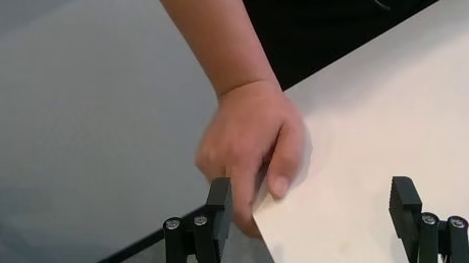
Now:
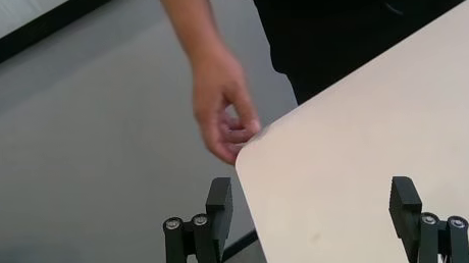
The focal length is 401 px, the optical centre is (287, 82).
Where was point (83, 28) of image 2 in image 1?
out of view
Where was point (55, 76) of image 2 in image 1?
[31, 14]
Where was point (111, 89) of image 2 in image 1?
[92, 33]
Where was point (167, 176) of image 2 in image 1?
[146, 130]
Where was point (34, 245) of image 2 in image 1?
[2, 188]
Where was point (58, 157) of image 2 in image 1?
[32, 100]
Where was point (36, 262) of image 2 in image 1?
[4, 205]
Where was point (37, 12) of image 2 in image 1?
out of view
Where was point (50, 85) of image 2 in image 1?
[25, 23]
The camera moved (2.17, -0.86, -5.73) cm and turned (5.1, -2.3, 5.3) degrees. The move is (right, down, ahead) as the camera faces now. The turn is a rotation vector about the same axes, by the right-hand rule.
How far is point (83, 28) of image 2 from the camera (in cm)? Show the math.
In image 1: out of view, so can't triangulate
Depth ≈ 127.3 cm
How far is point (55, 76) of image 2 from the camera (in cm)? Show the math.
In image 1: (31, 14)
Lens distortion: small
With the camera's turn undone = (31, 14) rotated by (-5.1, 2.3, -5.3) degrees = (52, 74)
Disparity in x = 52 - 55 = -3 px, too small to triangulate
Depth ≈ 130.2 cm
